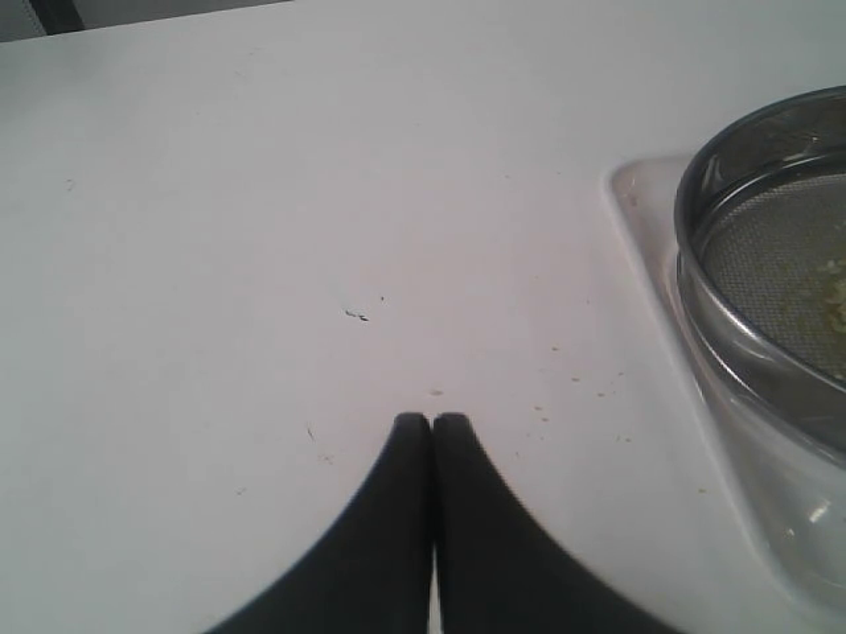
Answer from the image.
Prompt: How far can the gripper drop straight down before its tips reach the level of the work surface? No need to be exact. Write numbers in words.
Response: one hundred nineteen millimetres

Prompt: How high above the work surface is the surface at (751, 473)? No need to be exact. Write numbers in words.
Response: zero millimetres

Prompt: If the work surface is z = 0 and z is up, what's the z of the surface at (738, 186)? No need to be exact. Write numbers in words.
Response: seventeen millimetres

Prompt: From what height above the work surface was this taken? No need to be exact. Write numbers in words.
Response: two hundred twenty-three millimetres

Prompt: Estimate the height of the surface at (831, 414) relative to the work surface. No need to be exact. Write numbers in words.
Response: twenty-seven millimetres

